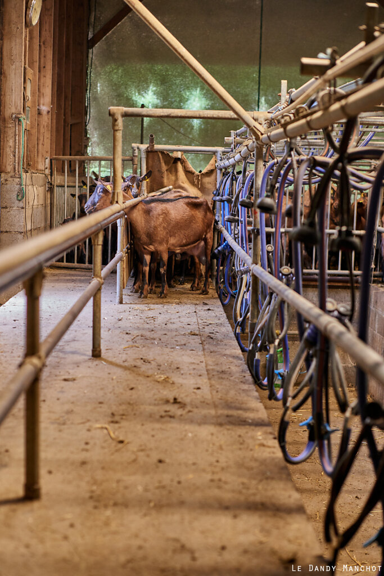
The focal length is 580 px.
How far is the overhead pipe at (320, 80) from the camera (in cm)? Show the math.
Opposite edges: (276, 117), (368, 45)
Actual size ≈ 39.1 cm
Size in pixels = √((368 - 276)² + (117 - 45)²) = 117 px
Distance = focal length · actual size / size in pixels = 580 · 39.1 / 117 = 193.8 cm
